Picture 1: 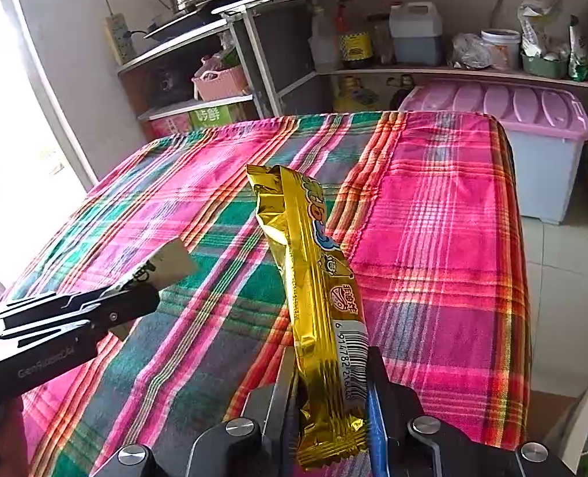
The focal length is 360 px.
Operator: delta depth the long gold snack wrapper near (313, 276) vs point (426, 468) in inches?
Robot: The long gold snack wrapper near (313, 276) sits 2.1 in further back.
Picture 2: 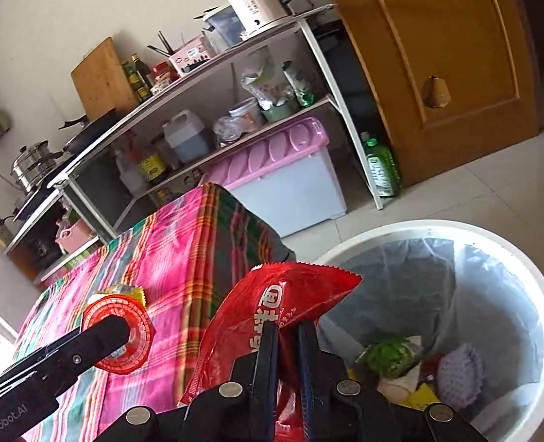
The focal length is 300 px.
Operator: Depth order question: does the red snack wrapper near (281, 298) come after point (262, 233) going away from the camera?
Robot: No.
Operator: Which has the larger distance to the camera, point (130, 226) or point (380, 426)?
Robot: Point (130, 226) is further.
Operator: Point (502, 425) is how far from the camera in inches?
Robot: It's 5.0 in away.
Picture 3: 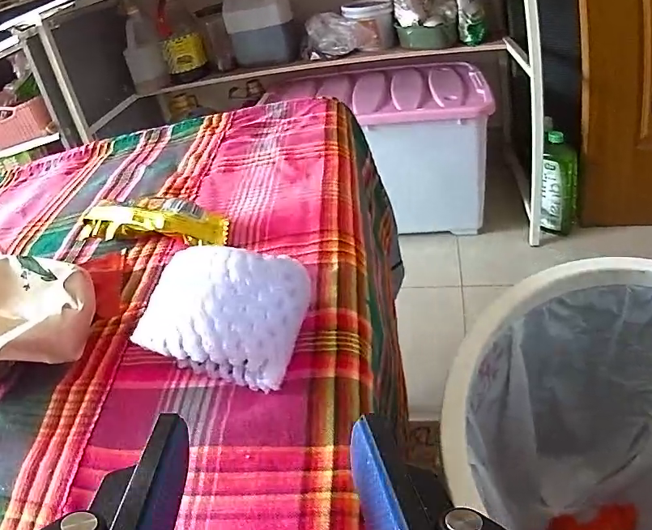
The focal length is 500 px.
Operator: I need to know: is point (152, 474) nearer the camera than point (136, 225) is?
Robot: Yes.
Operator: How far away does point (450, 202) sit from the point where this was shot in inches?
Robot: 42.6 in, roughly.
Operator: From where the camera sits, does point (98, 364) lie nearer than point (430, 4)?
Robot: Yes.
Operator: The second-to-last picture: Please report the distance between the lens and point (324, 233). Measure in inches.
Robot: 43.5 in from the camera.
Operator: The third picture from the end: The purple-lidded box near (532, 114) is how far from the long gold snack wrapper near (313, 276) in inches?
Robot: Roughly 37.0 in.
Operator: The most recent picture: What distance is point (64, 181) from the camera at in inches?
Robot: About 18.6 in.
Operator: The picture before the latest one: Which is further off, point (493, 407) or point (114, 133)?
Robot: The more distant is point (114, 133).
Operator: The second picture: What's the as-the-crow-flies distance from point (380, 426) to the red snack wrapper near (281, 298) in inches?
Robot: Straight line: 3.0 in.
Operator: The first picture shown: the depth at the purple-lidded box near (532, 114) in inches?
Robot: Estimated at 29.1 in.
